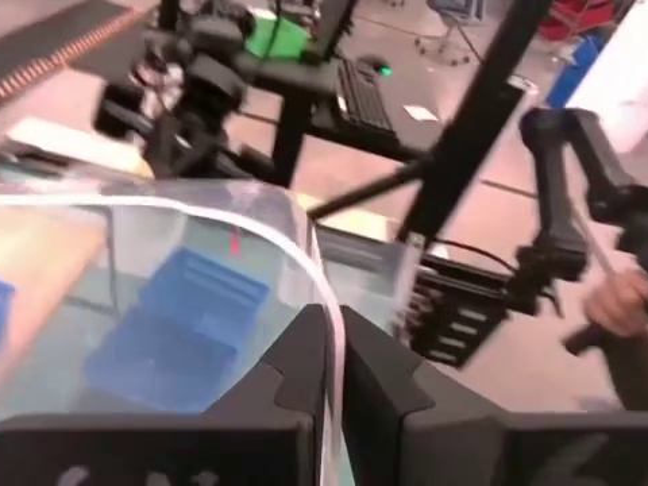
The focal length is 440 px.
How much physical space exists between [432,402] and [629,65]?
15.256ft

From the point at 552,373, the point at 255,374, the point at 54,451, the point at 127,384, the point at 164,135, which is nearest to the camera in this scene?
the point at 54,451

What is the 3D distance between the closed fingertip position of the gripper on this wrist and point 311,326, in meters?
0.02

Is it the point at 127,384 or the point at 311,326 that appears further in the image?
the point at 127,384

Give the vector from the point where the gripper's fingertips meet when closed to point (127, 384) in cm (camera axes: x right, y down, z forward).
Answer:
(-8.9, 4.3, 7.8)

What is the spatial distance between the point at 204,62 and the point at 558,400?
6.138 ft

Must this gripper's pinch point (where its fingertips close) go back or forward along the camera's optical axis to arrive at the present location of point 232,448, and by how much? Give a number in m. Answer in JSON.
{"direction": "back", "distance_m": 0.075}

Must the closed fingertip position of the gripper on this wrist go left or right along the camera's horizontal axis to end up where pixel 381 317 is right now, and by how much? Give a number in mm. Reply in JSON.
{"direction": "right", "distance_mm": 89}

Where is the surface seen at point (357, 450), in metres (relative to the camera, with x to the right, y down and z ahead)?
(0.006, 0.039, 0.082)

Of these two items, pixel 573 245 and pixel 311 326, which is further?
pixel 573 245

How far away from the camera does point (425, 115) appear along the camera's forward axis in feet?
4.09

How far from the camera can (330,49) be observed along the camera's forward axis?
2.988 ft

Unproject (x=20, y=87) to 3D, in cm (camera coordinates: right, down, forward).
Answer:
(-174.6, -89.9, 236.9)

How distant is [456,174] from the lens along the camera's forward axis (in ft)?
2.19

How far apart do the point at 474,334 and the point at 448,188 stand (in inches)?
12.92

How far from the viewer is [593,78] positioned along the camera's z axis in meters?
3.89

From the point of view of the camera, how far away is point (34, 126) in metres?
0.80

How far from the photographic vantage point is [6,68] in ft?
8.09

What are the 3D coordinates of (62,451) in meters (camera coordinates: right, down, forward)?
(-0.021, 0.017, 0.034)

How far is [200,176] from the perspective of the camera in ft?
1.44

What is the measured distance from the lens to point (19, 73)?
8.065 feet

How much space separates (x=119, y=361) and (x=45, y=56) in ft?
10.86

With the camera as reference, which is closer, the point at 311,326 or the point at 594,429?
the point at 594,429

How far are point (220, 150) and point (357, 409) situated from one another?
407 mm

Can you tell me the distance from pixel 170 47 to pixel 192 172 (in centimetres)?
12.4

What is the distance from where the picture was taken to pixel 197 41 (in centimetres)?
44.1

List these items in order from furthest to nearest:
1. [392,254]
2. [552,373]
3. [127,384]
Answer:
[552,373] > [392,254] > [127,384]
